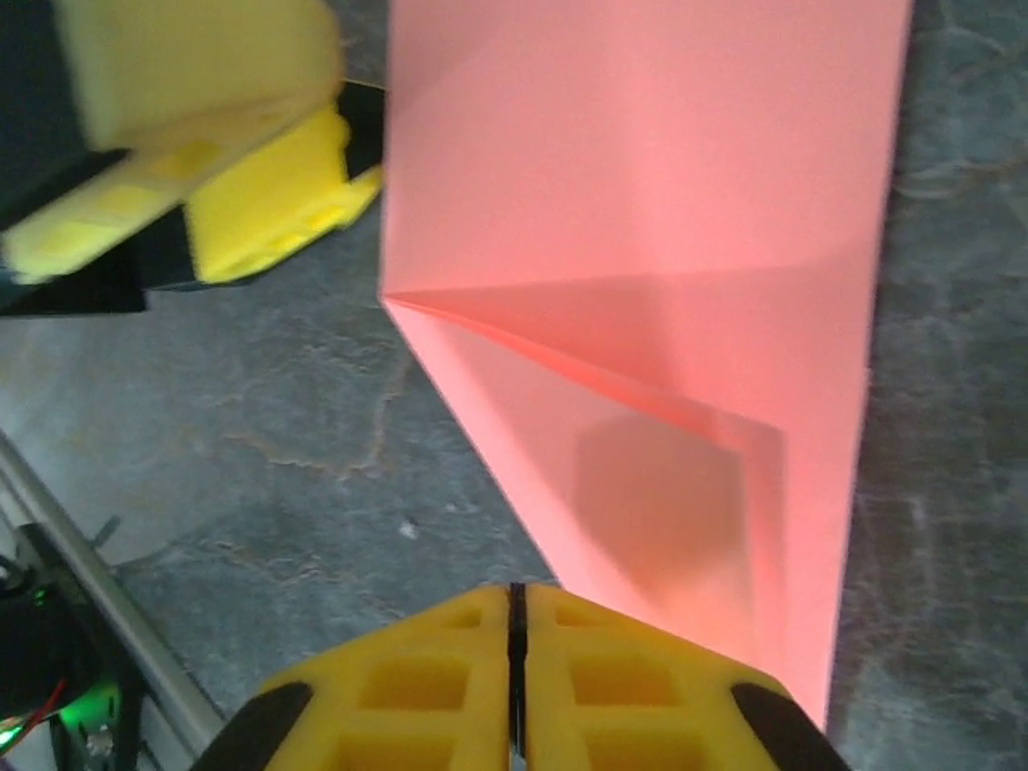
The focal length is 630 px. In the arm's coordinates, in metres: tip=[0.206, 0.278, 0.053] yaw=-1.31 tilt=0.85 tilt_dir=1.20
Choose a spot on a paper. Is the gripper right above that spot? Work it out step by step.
Paper: at (675, 241)
Spot straight below the gripper: (646, 566)
Error right in the picture: about 0.006 m
Error up in the picture: about 0.061 m
Picture right, in the arm's axes = (cos(yaw), sin(yaw)) = (cos(-1.31), sin(-1.31)) = (0.258, -0.966)
Picture up, in the arm's axes = (-sin(yaw), cos(yaw)) = (0.966, 0.258)
Move = error right * picture right + error up * picture up = 0.006 * (0.258, -0.966) + 0.061 * (0.966, 0.258) = (0.060, 0.010) m
Target = tip + move = (0.206, 0.278) + (0.060, 0.010) = (0.266, 0.288) m
Distance to move = sqrt(0.060^2 + 0.010^2) = 0.061 m
Lined up (within 0.02 m)? 0.061 >= 0.02, so no
